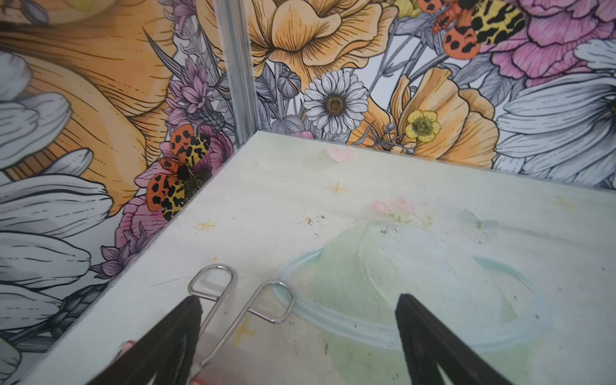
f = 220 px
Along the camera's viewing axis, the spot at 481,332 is 8 in out.
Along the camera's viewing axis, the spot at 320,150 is 17 in out.
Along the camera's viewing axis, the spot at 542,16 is 11 in out.
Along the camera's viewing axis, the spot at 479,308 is 9 in out.
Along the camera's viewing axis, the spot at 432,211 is 12 in out.
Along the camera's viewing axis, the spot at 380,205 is 13 in out.
